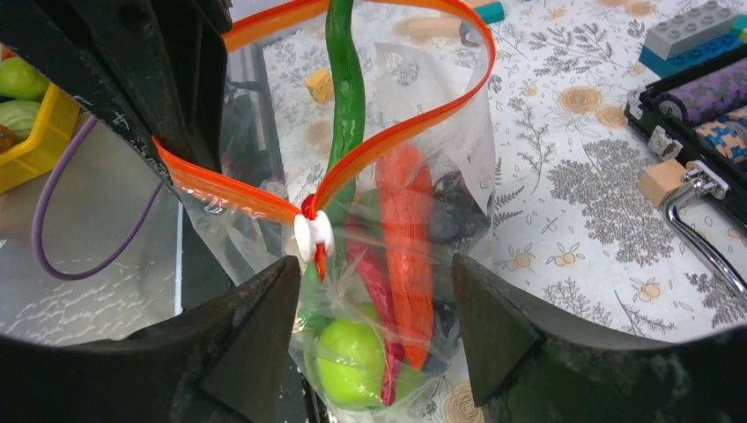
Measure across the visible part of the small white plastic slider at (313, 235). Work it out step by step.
True size ≈ 1.2 cm
Opposite edges: (296, 240), (331, 231)
Size in pixels = √((331 − 296)² + (240 − 231)²) = 36 px
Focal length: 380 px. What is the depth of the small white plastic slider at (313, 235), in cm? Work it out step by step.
Distance from the camera = focal length × true size ÷ size in pixels = 380 × 1.2 ÷ 36 = 12.7 cm
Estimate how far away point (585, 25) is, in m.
0.456
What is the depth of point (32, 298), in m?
0.474
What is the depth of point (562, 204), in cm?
34.3
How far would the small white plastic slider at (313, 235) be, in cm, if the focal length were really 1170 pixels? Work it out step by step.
Distance from the camera = focal length × true size ÷ size in pixels = 1170 × 1.2 ÷ 36 = 39.0 cm
